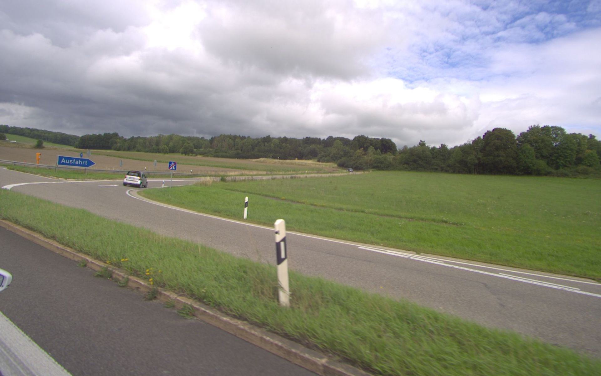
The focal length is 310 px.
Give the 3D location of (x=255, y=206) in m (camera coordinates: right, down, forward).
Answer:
(-2.94, 0.59, 19.69)

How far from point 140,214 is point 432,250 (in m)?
10.8

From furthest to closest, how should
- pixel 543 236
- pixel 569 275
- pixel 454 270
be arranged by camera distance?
pixel 543 236 → pixel 569 275 → pixel 454 270

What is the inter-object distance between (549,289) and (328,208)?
12.9 metres

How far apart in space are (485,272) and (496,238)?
6376mm

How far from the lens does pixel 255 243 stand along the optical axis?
8400 mm

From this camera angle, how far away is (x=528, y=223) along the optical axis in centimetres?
1937

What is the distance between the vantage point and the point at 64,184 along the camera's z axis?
21899 mm

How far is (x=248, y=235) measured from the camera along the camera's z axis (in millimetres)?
9719

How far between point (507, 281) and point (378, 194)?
30141 millimetres

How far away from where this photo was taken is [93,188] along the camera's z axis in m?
21.9

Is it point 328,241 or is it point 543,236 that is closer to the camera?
point 328,241

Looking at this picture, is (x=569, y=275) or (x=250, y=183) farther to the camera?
(x=250, y=183)

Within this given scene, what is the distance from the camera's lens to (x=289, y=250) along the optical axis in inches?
313

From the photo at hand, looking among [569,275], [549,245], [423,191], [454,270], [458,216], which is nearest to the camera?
[454,270]

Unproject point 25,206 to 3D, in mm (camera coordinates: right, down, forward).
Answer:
(-7417, 256, 8286)

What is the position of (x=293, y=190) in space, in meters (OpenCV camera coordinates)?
(-0.97, -0.66, 35.95)

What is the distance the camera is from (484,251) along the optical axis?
11.0m

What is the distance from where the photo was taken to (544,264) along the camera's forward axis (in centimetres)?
987

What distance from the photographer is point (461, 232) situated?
1440 centimetres

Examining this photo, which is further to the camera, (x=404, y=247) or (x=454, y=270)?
(x=404, y=247)

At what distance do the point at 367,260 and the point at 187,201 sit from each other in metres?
15.6

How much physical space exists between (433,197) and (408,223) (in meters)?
23.4
